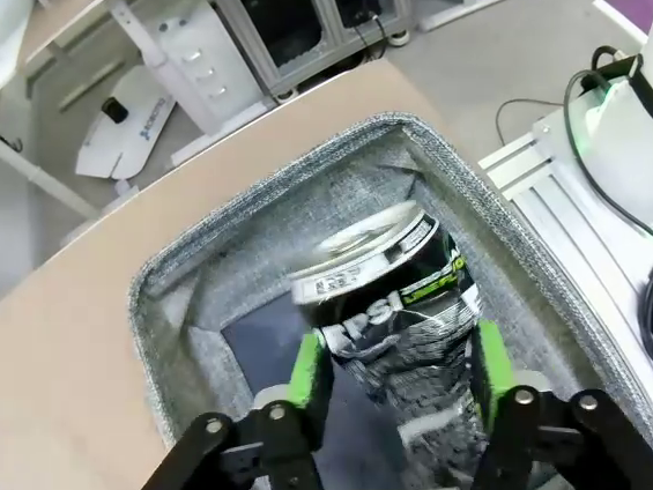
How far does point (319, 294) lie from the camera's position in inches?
5.29

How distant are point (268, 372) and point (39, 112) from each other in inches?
102.35

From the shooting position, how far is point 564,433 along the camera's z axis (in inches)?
3.29

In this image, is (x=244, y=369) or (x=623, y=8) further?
(x=623, y=8)

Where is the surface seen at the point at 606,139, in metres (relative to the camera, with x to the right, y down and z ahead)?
(0.291, -0.109, 0.359)

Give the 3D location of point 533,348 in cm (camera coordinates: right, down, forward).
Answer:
(13.3, 6.7, 24.2)

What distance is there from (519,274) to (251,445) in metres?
0.202

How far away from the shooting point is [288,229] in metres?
0.293

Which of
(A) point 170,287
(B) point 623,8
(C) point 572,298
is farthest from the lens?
(B) point 623,8

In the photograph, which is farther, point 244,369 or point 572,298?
point 244,369

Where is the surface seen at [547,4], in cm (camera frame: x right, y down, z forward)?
(92.3, -100.4, 137.7)

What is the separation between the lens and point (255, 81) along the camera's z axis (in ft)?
4.629

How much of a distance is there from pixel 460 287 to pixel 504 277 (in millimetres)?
143

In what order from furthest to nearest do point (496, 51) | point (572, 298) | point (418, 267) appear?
point (496, 51)
point (572, 298)
point (418, 267)

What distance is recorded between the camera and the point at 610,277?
0.373m

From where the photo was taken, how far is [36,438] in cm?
31.5

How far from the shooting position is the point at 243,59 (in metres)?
1.323

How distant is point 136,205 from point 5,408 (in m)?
0.278

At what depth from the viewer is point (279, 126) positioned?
1.206 feet

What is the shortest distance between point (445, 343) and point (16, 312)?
1.505ft

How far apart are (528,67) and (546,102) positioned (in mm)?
168

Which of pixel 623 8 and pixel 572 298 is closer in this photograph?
pixel 572 298

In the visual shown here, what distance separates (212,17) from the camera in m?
1.159
